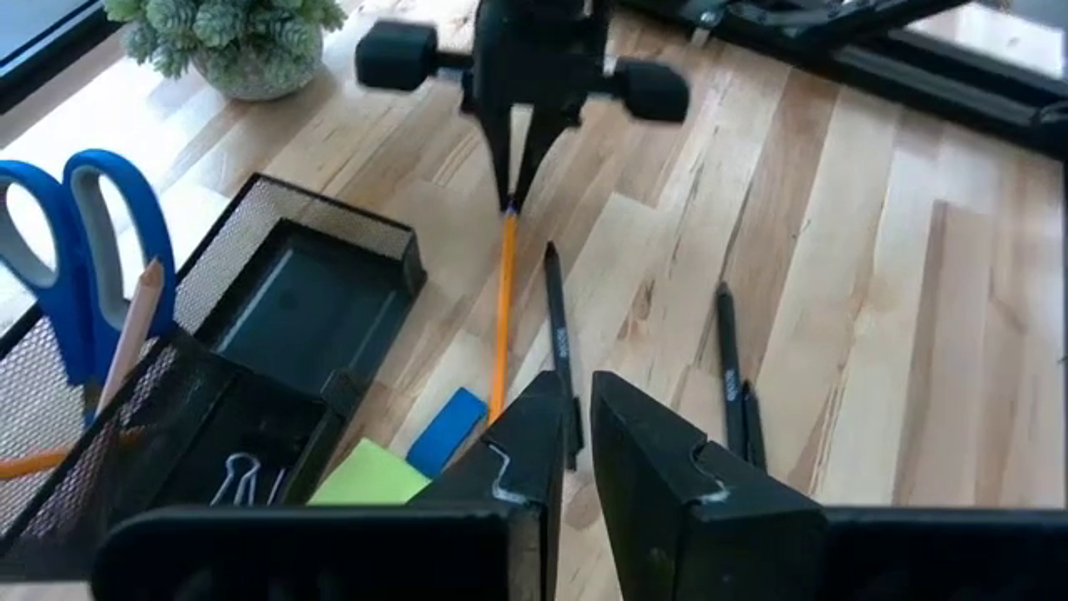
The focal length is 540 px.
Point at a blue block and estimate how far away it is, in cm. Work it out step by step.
Pixel: (444, 429)
Edge pixels: (416, 470), (478, 395)
Span in pixels = √((478 − 416)² + (470 − 395)²) = 97 px
Real span ≈ 5.1 cm
Depth = focal length × real span ÷ span in pixels = 540 × 5.1 ÷ 97 = 28.4 cm
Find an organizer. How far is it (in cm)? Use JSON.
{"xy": [317, 318], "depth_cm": 32.4}
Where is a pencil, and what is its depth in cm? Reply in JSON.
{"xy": [142, 326], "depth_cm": 19.3}
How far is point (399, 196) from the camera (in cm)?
37.2
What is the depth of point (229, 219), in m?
0.301
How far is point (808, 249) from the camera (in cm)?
37.4
